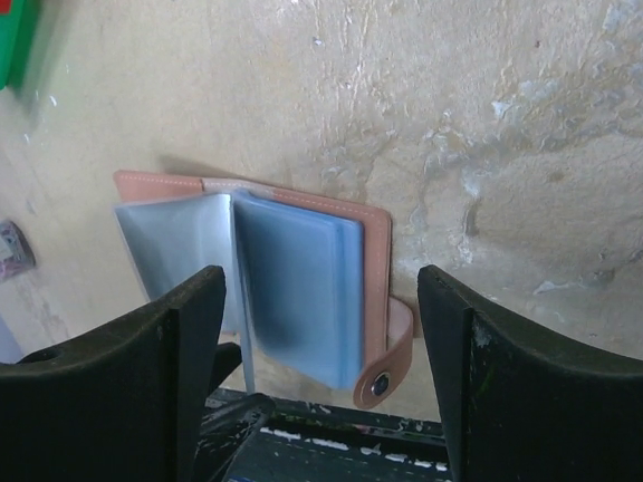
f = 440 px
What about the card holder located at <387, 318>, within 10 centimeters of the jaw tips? yes
